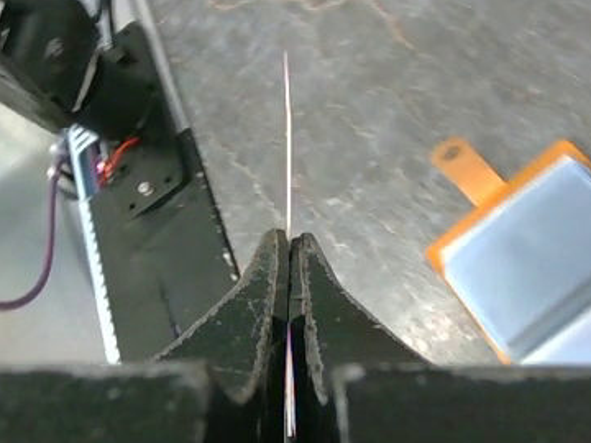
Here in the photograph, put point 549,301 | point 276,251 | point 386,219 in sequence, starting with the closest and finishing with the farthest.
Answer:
1. point 276,251
2. point 549,301
3. point 386,219

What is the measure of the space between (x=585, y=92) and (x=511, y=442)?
0.375 metres

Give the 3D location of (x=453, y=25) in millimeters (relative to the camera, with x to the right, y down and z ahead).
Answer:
(106, -131, 421)

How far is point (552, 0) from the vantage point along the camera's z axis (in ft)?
1.275

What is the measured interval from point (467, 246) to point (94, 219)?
330 mm

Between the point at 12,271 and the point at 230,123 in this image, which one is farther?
the point at 12,271

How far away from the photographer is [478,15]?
0.414m

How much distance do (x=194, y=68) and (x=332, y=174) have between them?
18.6 cm

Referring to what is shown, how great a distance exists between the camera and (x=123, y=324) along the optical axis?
1.639 feet

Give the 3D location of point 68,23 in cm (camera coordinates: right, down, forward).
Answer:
(-16.2, -14.0, 44.6)

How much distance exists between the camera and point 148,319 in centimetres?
48.8

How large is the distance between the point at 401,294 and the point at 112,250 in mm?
256

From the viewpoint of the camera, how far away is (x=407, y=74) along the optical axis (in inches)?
16.94

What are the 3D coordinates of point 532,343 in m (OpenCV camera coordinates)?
(0.121, 0.062, 0.332)

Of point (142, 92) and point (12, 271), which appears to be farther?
point (12, 271)

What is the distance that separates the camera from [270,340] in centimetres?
8.7

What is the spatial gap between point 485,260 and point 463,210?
0.130 feet

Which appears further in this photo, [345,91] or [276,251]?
[345,91]

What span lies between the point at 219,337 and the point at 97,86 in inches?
17.49

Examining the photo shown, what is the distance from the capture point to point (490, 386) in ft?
0.111

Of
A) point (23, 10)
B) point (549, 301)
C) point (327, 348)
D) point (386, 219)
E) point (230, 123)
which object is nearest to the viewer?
point (327, 348)

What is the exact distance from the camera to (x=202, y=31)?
21.88 inches

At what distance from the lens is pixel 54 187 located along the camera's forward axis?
59.2 cm
